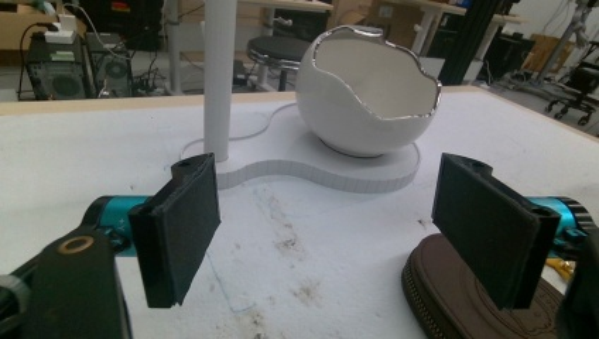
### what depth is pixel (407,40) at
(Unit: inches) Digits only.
97.5

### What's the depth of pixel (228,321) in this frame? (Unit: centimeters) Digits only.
16.3

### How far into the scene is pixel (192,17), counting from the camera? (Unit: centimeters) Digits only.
166.2

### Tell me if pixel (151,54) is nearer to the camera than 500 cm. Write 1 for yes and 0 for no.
1

